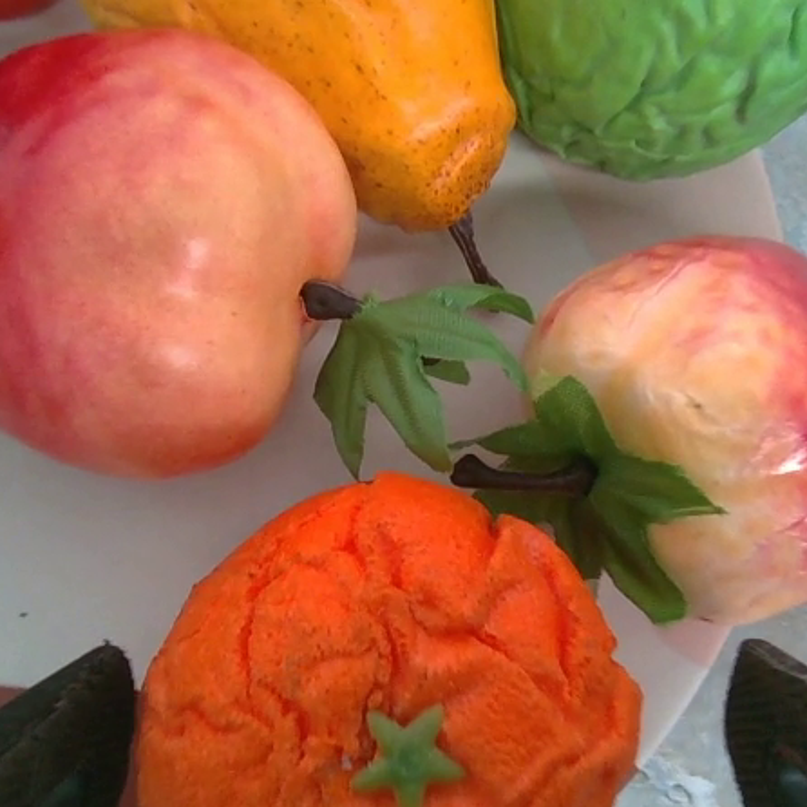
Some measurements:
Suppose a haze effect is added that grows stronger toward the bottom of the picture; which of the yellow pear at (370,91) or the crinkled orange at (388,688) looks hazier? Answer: The crinkled orange
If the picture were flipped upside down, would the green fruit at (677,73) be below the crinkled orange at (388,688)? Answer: Yes
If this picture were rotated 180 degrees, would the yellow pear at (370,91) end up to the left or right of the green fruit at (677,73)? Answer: Right
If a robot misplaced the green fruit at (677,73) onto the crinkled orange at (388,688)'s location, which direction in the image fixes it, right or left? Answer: Right
